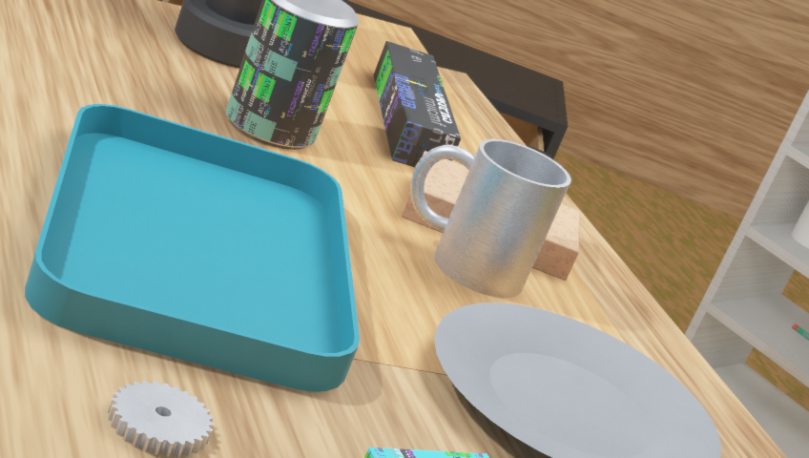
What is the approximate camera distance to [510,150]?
1032 millimetres

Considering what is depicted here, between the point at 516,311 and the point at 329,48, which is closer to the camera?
the point at 516,311

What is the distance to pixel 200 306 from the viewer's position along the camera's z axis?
84.7cm

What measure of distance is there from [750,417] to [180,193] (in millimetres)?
414

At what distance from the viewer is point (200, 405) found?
0.748 meters

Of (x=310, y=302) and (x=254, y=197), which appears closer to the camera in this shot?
(x=310, y=302)

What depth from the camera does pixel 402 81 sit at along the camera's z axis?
1.240 metres

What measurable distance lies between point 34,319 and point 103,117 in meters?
0.259

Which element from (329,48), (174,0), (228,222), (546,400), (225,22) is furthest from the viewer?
(174,0)

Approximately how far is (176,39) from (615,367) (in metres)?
0.509

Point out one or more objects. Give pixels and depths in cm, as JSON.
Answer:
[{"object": "tray", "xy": [197, 251], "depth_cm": 90.7}, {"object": "plate", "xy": [570, 385], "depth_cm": 92.3}]

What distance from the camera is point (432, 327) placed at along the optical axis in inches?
36.83

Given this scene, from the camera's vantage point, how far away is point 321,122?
44.21 inches

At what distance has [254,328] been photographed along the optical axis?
84.7 centimetres

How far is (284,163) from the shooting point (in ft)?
3.402

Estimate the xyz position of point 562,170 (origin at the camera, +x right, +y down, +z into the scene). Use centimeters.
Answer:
(11.1, -4.1, 101.8)

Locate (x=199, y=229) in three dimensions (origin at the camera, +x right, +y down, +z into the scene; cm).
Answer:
(-13.2, 0.0, 93.4)

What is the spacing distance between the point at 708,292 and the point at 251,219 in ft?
5.920
